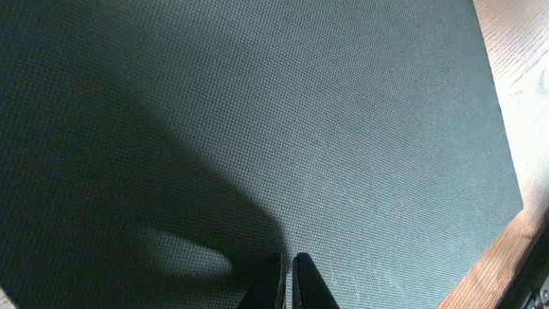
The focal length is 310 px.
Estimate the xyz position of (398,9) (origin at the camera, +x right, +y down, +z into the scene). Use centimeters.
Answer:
(5.4, -6.3, 13.2)

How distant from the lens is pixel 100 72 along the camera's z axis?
0.272 feet

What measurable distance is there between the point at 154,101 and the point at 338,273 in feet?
0.286

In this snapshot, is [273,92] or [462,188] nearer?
[273,92]

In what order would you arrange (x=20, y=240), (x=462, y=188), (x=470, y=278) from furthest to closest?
(x=470, y=278), (x=462, y=188), (x=20, y=240)

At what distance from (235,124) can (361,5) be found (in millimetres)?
74

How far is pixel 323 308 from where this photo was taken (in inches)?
2.35

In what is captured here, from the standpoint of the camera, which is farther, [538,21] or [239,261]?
[538,21]

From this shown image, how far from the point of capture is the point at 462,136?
148 mm

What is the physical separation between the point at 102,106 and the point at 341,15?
91 mm

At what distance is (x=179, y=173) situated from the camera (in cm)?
9.1

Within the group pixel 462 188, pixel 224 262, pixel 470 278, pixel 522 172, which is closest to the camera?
pixel 224 262

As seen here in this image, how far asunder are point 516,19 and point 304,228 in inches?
15.62

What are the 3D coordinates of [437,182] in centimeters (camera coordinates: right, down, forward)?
(7.7, 1.3, 14.1)

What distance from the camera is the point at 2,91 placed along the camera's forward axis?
0.073 meters

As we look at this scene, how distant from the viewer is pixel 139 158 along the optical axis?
8.6cm

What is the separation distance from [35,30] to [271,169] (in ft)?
0.238

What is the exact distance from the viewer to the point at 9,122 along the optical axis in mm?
73

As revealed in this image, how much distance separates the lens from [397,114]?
13.1cm

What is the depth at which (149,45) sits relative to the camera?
0.088m

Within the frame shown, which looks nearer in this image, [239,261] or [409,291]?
[239,261]

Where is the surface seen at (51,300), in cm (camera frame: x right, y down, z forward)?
(-5.4, 3.5, 7.5)
